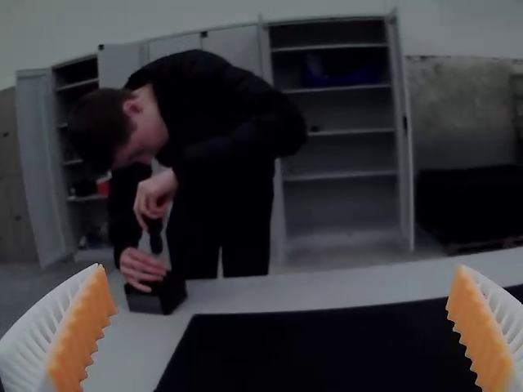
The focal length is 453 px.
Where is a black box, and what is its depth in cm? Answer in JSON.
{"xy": [155, 294], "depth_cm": 93.7}
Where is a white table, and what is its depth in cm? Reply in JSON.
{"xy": [359, 284], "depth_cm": 104.4}
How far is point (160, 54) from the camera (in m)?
3.381
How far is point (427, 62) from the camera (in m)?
3.721
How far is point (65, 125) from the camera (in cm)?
364.6
